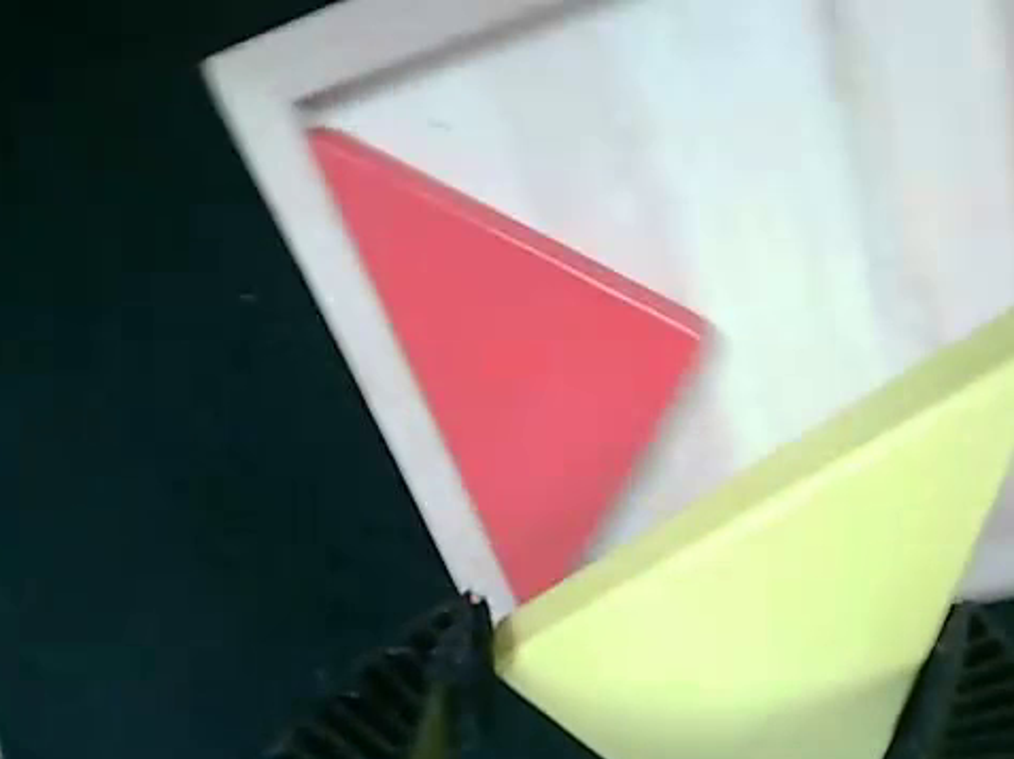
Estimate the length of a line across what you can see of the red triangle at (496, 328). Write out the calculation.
Real size: about 3.9 cm
Endpoints: (410, 368), (617, 274)
Apparent size = sqrt((617 - 410)^2 + (368 - 274)^2) = 227 px
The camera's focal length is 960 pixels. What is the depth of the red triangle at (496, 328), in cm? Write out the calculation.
Depth = focal length * real size / apparent size = 960 * 3.9 / 227 = 16.5 cm
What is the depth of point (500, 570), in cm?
18.9
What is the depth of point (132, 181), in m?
0.16
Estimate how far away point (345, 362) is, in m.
0.17
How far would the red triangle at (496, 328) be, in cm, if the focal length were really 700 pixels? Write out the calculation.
Depth = focal length * real size / apparent size = 700 * 3.9 / 227 = 12.0 cm
